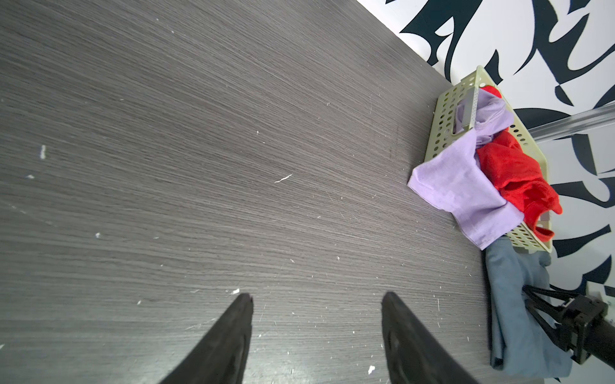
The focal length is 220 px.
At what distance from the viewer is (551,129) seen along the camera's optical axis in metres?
0.602

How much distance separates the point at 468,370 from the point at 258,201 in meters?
0.427

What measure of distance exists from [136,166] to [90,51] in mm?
98

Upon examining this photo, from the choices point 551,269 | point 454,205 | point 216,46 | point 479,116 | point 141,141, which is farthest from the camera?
point 551,269

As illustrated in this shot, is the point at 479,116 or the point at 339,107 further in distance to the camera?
the point at 479,116

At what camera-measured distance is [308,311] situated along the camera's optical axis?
236 millimetres

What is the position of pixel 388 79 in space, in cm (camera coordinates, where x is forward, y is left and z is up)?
(38.5, -13.3, 17.6)

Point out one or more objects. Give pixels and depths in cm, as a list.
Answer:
- slate blue-grey t-shirt (512, 299): 41.4 cm
- red t-shirt (512, 172): 30.8 cm
- lilac t-shirt (459, 189): 34.4 cm
- cream perforated basket (446, 113): 40.4 cm

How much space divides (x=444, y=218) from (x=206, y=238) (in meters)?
0.390

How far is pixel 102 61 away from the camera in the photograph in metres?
0.184

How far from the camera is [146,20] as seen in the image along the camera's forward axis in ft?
0.679

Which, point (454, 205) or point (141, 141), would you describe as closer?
point (141, 141)

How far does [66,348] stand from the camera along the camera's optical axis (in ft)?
0.484

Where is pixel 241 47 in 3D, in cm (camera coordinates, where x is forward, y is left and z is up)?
(25.2, 8.6, 15.0)

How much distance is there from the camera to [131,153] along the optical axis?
0.600ft

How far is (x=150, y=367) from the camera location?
0.545ft

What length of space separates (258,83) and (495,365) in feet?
1.911

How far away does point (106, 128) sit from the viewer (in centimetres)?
17.7
